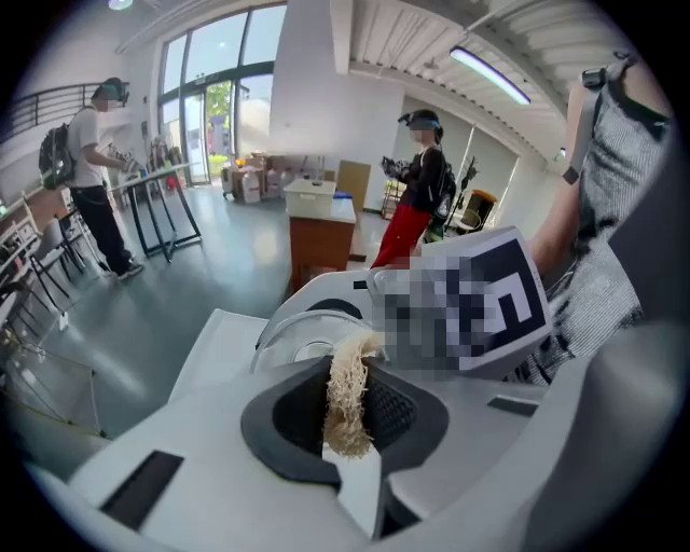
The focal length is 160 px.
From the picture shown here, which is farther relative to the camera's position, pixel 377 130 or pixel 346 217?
pixel 377 130

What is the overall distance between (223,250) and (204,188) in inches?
128.97

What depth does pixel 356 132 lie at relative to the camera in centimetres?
243.7

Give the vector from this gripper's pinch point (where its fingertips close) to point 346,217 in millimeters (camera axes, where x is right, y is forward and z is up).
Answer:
(23, 807, 378)

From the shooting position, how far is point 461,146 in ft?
8.273

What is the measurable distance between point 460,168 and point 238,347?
461.5cm

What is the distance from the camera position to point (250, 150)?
106.97 inches

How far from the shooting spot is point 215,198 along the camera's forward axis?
2.368 metres

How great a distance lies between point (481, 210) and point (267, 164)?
195.41 inches

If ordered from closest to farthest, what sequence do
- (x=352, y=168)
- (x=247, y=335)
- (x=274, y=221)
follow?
(x=247, y=335) < (x=274, y=221) < (x=352, y=168)

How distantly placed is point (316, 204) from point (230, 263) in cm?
91.7

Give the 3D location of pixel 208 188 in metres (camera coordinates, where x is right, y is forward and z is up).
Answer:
(-3.095, 2.926, 1.990)

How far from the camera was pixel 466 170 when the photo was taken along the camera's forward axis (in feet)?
9.176

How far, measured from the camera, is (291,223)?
36.09 inches

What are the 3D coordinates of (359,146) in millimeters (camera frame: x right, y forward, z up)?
(342, 2599, 2389)

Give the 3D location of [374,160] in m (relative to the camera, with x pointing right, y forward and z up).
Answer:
(0.647, 2.766, 2.200)

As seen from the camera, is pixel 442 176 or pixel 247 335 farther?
pixel 442 176

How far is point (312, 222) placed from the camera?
0.907 metres

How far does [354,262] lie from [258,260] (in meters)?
1.054

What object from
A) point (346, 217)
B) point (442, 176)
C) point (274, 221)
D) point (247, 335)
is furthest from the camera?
point (274, 221)

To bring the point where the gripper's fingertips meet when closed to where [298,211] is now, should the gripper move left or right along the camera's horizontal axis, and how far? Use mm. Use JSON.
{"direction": "left", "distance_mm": 237}

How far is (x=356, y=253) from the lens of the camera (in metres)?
1.926

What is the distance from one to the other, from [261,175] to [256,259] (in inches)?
80.79

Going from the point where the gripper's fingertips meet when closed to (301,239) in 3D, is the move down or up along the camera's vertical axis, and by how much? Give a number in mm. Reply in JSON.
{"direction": "up", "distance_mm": 262}

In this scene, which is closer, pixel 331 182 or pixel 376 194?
pixel 331 182

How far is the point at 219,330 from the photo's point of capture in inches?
11.47

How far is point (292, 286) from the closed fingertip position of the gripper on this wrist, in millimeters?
1089
